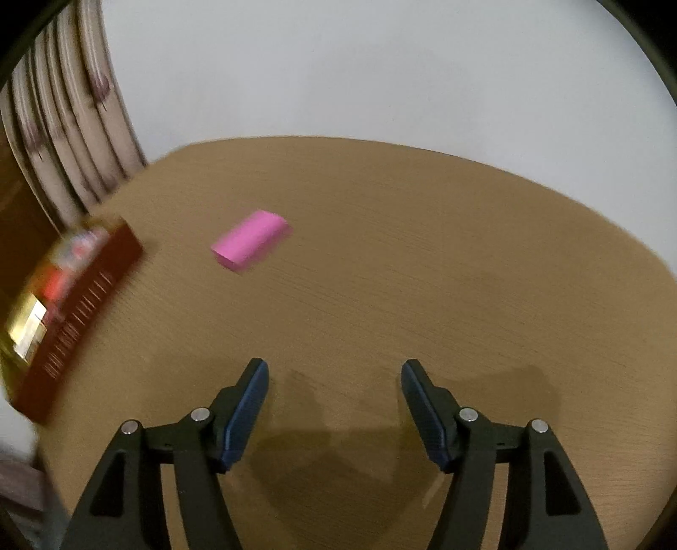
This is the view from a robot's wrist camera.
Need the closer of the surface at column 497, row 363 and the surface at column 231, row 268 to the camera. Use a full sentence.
Checking the surface at column 497, row 363 against the surface at column 231, row 268, the one with less depth is the surface at column 497, row 363.
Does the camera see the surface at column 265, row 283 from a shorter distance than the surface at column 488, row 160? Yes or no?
Yes
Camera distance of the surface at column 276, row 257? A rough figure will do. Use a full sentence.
The estimated depth of the surface at column 276, row 257 from the camera is 21 cm.
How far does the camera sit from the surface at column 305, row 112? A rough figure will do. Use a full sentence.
The camera is separated from the surface at column 305, row 112 by 42 cm.
